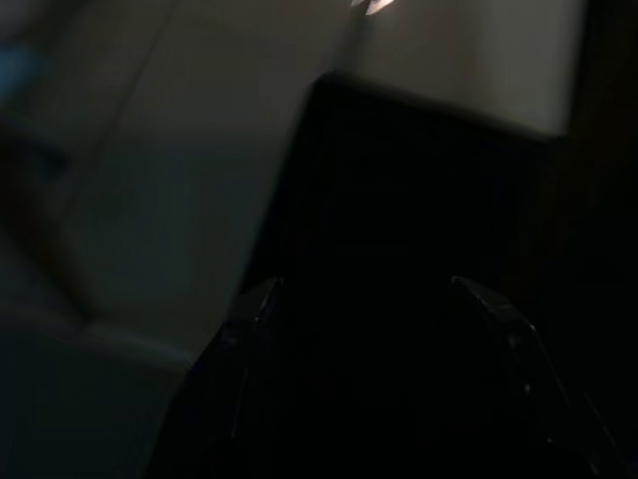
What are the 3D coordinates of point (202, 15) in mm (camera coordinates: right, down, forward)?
(-218, -421, 873)

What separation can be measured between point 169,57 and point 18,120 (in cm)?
28.6

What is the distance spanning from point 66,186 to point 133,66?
252mm

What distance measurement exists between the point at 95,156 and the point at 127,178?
0.232 feet

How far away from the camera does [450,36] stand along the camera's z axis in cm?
88.1

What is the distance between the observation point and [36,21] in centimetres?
86.0

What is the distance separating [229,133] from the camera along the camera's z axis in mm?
845

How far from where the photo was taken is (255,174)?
82.7 centimetres

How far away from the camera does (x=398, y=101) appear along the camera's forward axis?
2.803 ft

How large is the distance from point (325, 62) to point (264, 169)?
242 millimetres

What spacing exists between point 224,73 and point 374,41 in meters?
0.290

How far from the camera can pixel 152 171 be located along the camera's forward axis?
2.708ft

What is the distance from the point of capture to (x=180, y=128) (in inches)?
33.21

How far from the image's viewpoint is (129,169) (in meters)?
0.825

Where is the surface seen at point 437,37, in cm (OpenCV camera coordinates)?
(22.7, -38.7, 88.0)

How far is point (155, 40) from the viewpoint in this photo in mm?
874

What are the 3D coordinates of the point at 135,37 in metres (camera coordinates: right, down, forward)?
(-0.344, -0.378, 0.874)

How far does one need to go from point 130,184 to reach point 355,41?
0.492 m
